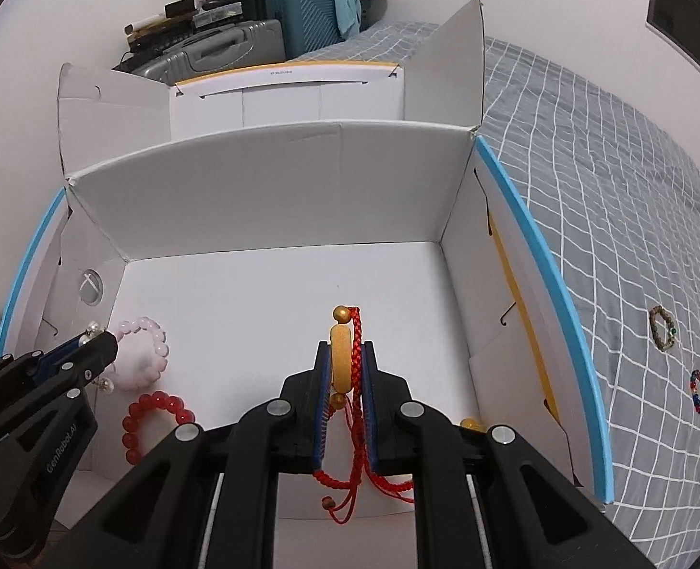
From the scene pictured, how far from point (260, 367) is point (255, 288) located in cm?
6.8

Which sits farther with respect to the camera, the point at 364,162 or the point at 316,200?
the point at 316,200

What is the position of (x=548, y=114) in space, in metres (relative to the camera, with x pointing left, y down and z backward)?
(-0.469, -0.398, -0.496)

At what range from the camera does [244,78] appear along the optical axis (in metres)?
0.32

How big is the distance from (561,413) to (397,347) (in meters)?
0.13

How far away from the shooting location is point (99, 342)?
121 mm

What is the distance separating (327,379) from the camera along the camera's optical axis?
3.68 inches

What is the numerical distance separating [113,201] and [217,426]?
0.666 feet

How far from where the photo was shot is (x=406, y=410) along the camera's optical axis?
7.5cm

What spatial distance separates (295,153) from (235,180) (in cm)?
5.0

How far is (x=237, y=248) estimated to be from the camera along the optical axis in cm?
25.7

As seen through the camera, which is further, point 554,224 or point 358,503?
point 554,224

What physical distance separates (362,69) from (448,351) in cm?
36.9

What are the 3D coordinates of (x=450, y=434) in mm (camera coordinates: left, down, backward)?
(-25, 38, -65)

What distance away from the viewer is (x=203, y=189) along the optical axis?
0.641 feet

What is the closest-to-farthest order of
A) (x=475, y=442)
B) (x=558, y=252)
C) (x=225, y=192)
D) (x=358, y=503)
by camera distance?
(x=475, y=442), (x=358, y=503), (x=225, y=192), (x=558, y=252)

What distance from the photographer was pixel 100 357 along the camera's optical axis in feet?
0.38

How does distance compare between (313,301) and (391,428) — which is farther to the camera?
(313,301)

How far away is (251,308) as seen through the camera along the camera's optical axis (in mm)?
231

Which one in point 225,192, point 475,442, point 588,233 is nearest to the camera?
point 475,442

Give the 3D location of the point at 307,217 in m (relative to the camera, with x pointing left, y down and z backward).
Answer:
(0.034, -0.054, -0.233)

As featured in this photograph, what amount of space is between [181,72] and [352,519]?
2.549 feet

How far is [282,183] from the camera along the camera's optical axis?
20.1cm
